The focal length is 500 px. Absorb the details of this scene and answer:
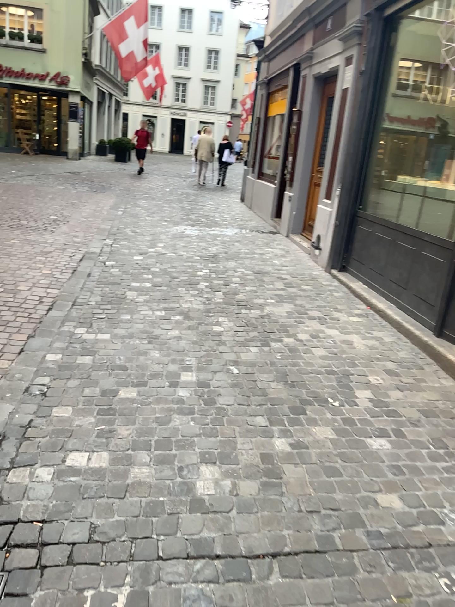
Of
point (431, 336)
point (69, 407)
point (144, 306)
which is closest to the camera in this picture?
point (69, 407)

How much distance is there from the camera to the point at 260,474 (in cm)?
222

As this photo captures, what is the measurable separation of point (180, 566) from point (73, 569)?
1.15ft

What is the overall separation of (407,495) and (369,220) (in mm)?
3178

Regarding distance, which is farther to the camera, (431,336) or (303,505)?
(431,336)

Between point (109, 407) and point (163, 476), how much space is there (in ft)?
2.08

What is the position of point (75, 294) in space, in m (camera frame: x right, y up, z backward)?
(-1.30, 0.02, -4.35)

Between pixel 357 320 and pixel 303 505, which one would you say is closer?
pixel 303 505

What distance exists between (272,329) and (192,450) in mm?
1727

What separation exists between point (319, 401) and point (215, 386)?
611 millimetres

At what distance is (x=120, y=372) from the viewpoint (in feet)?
10.0

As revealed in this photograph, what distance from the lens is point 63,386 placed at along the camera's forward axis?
2.84m

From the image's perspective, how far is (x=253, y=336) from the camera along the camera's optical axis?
3768 mm

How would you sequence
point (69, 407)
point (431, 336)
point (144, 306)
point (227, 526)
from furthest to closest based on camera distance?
point (144, 306), point (431, 336), point (69, 407), point (227, 526)

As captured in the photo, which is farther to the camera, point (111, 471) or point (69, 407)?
point (69, 407)

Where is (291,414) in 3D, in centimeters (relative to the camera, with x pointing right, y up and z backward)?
(35, -64, -273)

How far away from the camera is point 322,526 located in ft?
6.35

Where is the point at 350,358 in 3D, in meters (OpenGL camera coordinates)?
(0.87, -0.43, -3.54)

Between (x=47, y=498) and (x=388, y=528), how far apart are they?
133cm

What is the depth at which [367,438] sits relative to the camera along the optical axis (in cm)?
256

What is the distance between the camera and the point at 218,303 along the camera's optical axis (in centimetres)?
442

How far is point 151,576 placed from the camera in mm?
1669

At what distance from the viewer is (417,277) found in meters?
4.08
